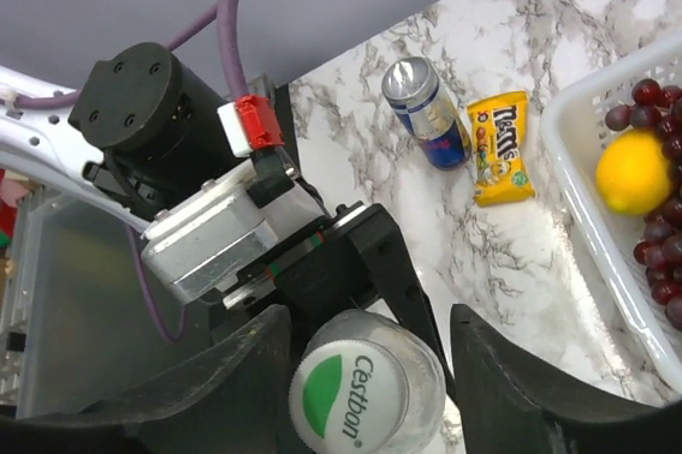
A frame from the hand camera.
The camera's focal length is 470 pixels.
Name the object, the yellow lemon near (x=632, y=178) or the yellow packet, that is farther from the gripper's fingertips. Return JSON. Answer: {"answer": "yellow packet"}
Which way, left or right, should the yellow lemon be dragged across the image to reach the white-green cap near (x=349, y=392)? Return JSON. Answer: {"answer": "left"}
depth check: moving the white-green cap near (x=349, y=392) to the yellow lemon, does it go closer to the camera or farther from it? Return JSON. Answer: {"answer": "farther"}
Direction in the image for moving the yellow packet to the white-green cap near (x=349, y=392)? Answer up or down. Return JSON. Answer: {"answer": "down"}
